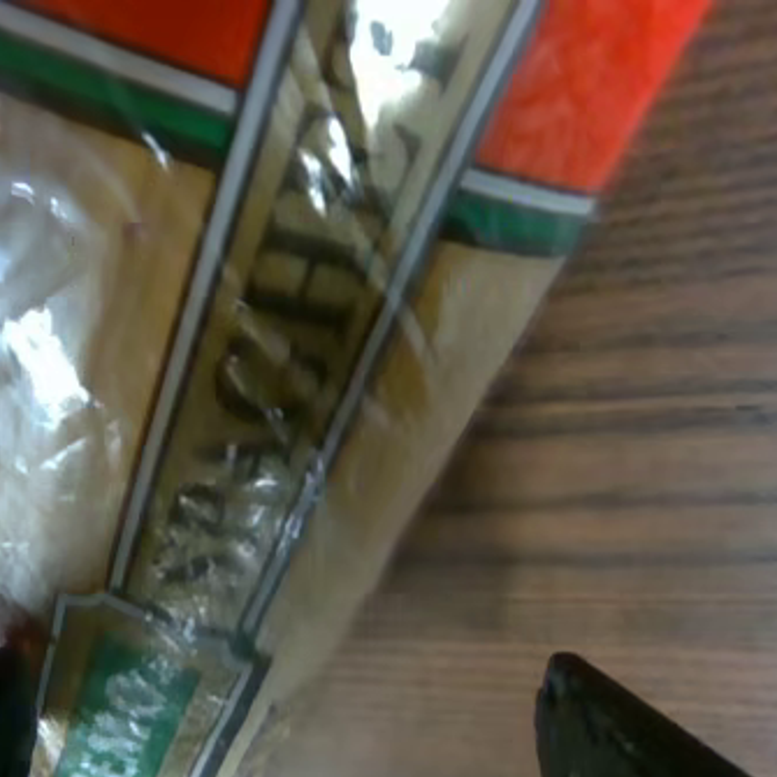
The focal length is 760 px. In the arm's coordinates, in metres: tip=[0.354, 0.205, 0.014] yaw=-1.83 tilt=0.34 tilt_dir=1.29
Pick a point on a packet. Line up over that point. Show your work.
Packet: at (175, 230)
Going straight down, the gripper lands at: (281, 690)
Offset right in the picture ≈ -0.004 m
Offset up in the picture ≈ 0.060 m
Picture right, in the arm's axes = (cos(yaw), sin(yaw)) = (cos(-1.83), sin(-1.83)) = (-0.256, -0.967)
Picture up, in the arm's axes = (-sin(yaw), cos(yaw)) = (0.967, -0.256)
Move = offset right × picture right + offset up × picture up = -0.004 × (-0.256, -0.967) + 0.060 × (0.967, -0.256) = (0.059, -0.011) m
Target = tip + move = (0.354, 0.205) + (0.059, -0.011) = (0.413, 0.194) m
Distance to move = √(0.059² + (-0.011)²) = 0.060 m
Lined up before moving (within 0.02 m)? 0.060 ≥ 0.02, so no
